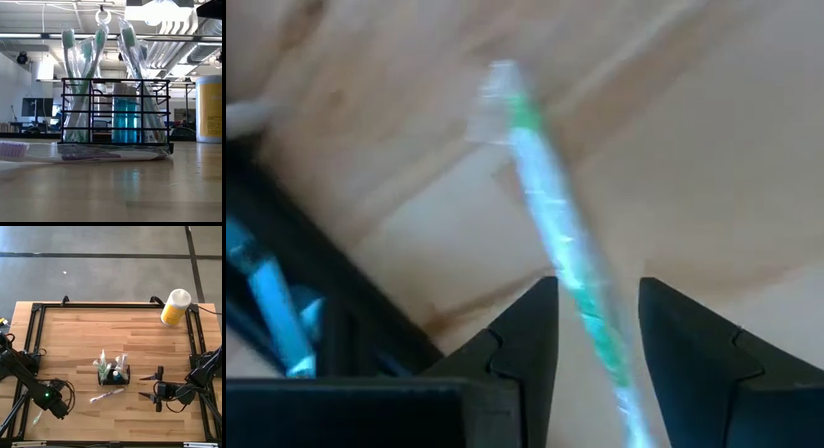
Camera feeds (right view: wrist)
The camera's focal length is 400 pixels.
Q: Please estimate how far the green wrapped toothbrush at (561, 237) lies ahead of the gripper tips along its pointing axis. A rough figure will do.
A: Around 5 centimeters forward.
